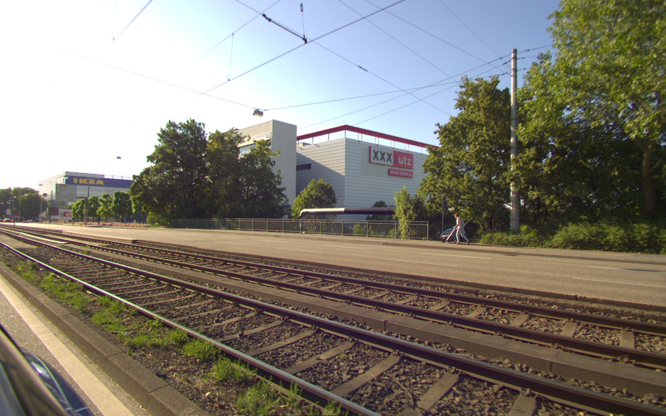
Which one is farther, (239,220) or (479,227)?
(239,220)

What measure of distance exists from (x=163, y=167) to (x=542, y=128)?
46222 millimetres

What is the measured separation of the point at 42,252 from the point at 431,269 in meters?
17.9

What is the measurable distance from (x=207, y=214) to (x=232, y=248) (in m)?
34.8

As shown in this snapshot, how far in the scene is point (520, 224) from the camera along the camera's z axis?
20.3 meters

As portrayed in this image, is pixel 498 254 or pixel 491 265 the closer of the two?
pixel 491 265

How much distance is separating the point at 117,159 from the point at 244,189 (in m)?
14.4

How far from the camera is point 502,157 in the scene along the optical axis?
23162 millimetres

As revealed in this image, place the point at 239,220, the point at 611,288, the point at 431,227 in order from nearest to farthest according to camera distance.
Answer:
the point at 611,288 < the point at 431,227 < the point at 239,220

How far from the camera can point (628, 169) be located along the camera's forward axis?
58.7 ft

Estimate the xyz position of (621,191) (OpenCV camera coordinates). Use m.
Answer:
(14.47, -0.74, 17.07)

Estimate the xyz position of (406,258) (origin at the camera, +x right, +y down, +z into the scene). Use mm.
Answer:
(3342, 2125, 14722)

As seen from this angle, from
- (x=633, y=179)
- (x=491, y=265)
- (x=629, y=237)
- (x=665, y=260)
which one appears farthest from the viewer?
(x=633, y=179)

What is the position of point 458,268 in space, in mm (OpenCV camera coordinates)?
(4302, 1981, 11363)

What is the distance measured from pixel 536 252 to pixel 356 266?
10892 millimetres

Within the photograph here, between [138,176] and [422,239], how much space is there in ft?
151

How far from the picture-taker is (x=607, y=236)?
16.5 meters

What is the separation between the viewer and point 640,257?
49.6ft

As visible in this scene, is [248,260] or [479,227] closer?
[248,260]

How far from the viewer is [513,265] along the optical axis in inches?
497

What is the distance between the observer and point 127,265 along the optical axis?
37.8 ft

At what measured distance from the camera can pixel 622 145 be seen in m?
22.9

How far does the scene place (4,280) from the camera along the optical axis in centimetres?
789
